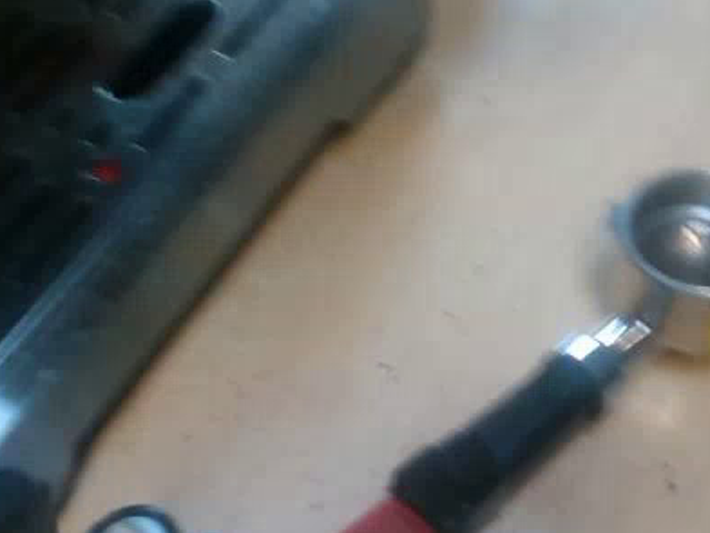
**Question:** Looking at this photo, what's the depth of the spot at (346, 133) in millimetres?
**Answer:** about 439 mm

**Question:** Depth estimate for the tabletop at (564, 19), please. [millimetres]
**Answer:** about 472 mm

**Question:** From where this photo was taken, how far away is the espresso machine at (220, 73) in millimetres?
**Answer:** about 382 mm

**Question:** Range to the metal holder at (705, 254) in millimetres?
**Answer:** about 362 mm

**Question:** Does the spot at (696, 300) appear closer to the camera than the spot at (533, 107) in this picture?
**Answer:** yes

